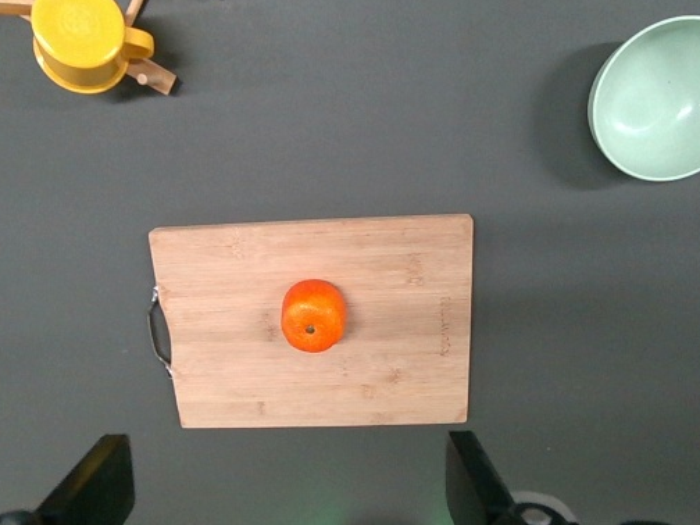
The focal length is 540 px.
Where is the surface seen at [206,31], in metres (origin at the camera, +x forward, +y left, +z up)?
(0.500, 0.136, 0.218)

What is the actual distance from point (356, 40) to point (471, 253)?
0.769ft

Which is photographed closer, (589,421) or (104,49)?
(104,49)

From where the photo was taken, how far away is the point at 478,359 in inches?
23.62

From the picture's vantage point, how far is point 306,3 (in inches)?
19.42

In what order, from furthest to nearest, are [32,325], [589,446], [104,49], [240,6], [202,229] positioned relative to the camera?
[589,446]
[32,325]
[202,229]
[240,6]
[104,49]

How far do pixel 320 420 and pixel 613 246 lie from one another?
0.365m

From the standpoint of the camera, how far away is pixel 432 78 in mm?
513

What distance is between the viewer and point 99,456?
0.431ft

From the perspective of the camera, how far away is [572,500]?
65.6 cm

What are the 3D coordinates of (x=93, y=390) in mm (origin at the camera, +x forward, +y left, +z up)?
(616, 302, -151)

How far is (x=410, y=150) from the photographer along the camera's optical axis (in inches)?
20.99

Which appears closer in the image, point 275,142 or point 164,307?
point 275,142

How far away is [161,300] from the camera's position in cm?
57.0

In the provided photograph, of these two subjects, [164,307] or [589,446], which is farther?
[589,446]

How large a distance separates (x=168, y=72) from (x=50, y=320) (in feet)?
1.014

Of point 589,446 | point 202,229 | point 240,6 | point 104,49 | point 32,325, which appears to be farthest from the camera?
point 589,446

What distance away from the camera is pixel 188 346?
0.586m

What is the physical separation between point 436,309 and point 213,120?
29.7cm

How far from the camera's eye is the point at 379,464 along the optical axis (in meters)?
0.642

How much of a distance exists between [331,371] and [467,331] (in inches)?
6.04

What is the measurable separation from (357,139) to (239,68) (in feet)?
0.432

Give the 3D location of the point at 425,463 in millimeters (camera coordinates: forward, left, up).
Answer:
(641, -89, -238)
